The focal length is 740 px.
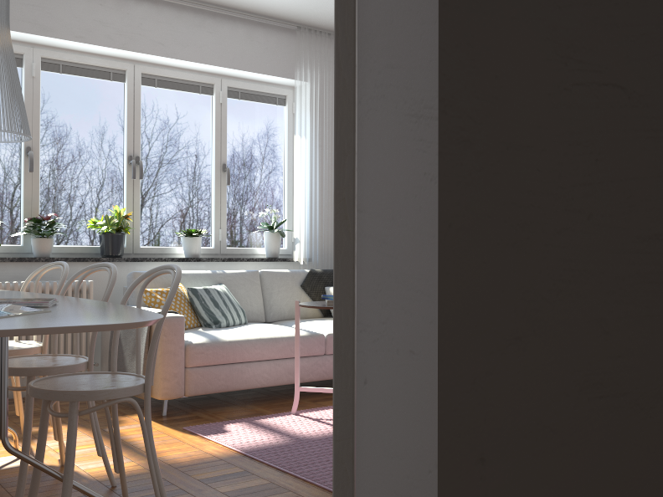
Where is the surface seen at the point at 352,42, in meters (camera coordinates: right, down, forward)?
(0.02, -0.19, 0.67)

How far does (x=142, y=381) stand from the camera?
2.57m

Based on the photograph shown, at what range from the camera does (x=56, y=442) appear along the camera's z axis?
3724 millimetres

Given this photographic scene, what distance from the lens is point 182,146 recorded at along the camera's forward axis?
5912 millimetres

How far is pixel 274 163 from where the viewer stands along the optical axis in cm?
645

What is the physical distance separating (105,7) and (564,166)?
5.19m

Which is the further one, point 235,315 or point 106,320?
point 235,315

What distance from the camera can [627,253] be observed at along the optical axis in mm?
756

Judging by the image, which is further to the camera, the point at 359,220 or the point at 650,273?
the point at 650,273

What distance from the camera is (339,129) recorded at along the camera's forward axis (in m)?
0.68

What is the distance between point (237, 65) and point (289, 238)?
1545 millimetres

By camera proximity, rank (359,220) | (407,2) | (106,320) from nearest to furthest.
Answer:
(407,2) < (359,220) < (106,320)

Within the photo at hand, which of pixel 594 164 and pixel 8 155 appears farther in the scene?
pixel 8 155

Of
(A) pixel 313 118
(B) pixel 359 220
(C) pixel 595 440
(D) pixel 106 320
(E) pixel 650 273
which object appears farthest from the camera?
(A) pixel 313 118

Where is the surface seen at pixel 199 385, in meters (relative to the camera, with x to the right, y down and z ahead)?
(-0.79, 0.82, 4.44)

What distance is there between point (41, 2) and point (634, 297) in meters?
5.10

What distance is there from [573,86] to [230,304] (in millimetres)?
4555

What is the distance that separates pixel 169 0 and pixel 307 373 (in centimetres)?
294

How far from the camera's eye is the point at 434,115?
0.60 meters

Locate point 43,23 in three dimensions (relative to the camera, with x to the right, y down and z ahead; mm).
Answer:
(-1964, -1535, 4990)

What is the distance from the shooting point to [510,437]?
643 mm

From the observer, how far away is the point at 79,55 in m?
5.36

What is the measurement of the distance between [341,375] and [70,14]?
5.10 m
